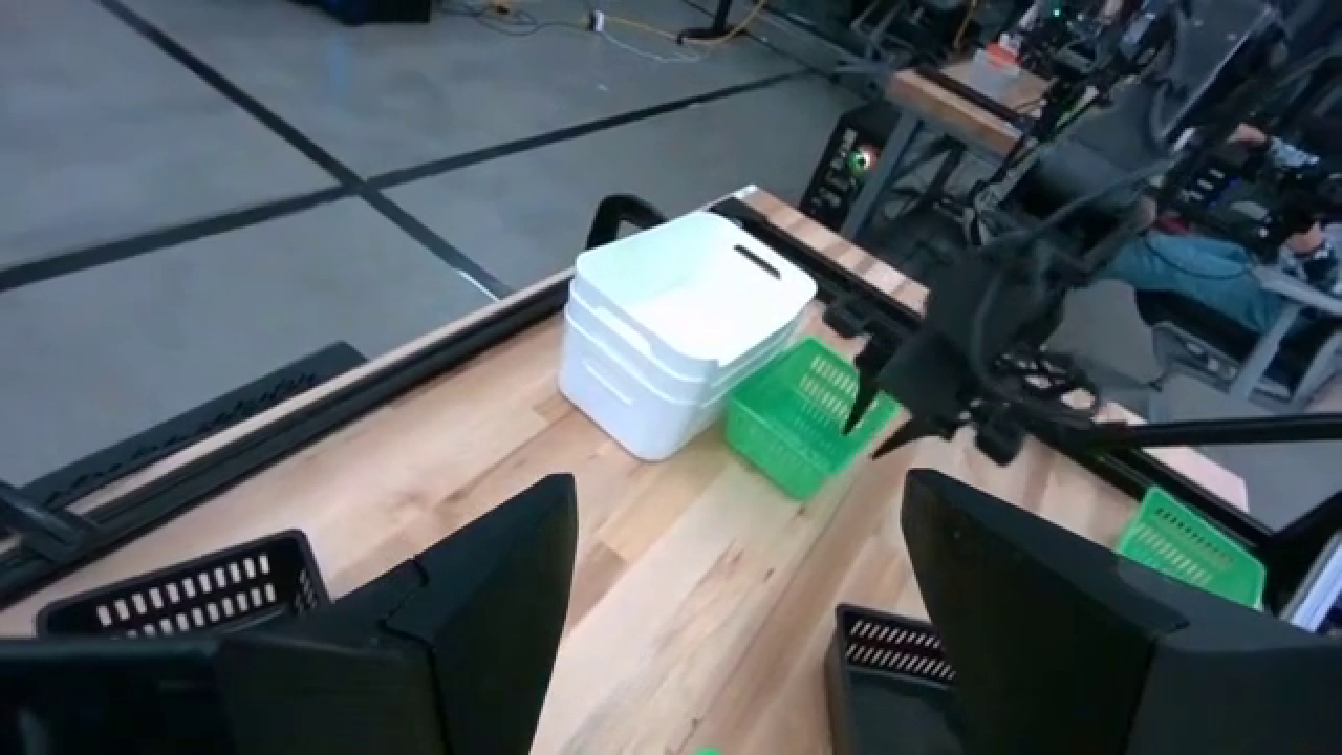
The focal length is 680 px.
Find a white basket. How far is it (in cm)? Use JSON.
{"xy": [686, 286], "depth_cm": 56.4}
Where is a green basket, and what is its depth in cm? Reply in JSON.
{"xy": [1171, 542], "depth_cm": 68.3}
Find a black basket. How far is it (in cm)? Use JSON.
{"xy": [254, 584], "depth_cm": 37.8}
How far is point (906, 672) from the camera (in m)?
0.49
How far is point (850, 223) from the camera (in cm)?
244.2
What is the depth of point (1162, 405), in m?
2.50
